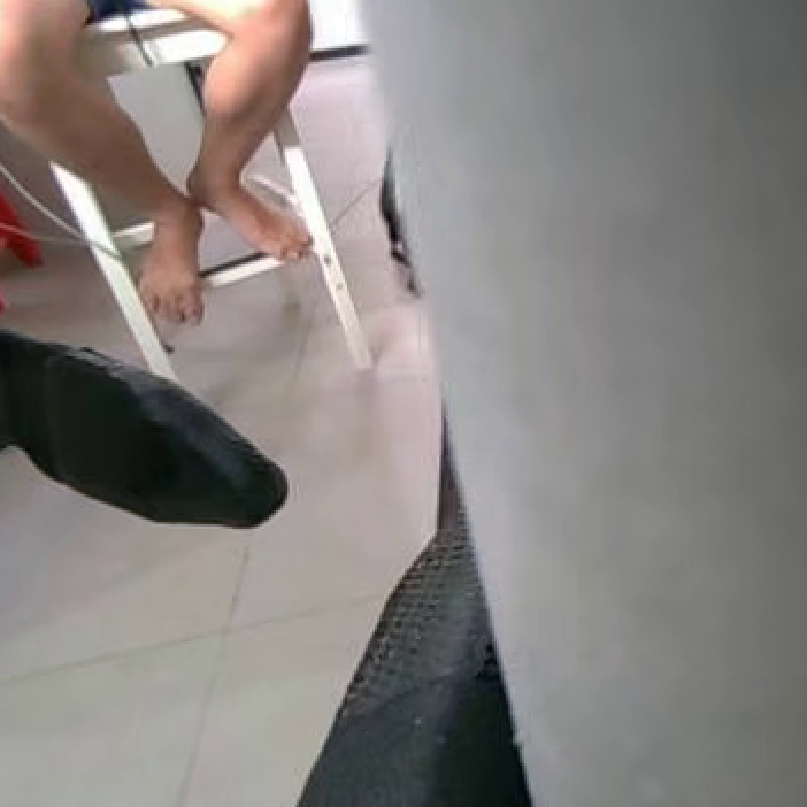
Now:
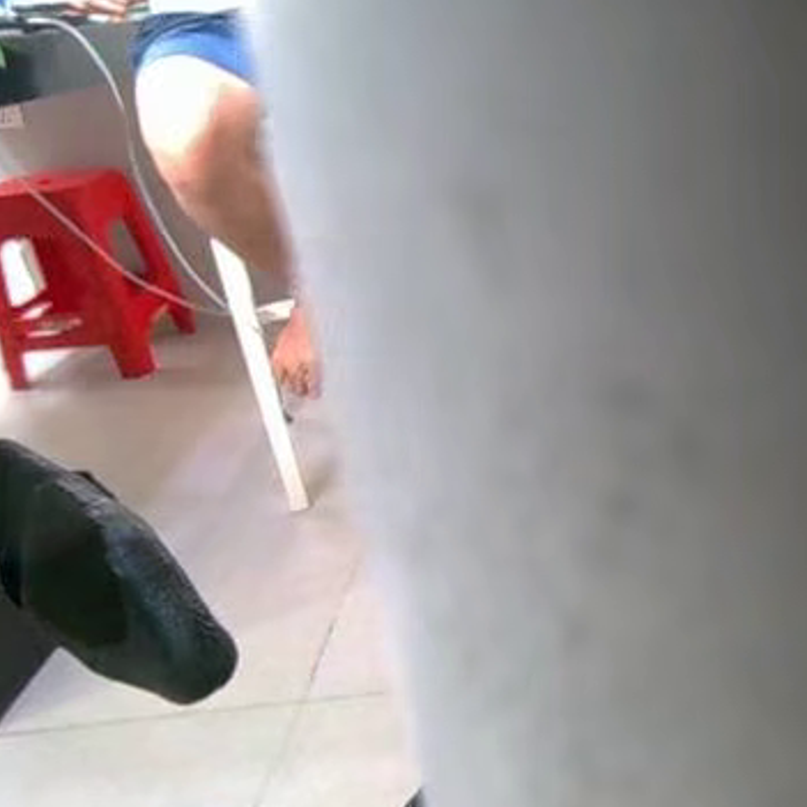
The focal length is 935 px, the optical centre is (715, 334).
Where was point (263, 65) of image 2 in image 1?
moved
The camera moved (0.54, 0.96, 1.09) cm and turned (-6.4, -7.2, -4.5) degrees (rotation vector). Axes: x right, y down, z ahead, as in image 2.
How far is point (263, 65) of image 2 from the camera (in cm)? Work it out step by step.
In image 1: it moved, so can't triangulate
Depth ≈ 6.3 cm
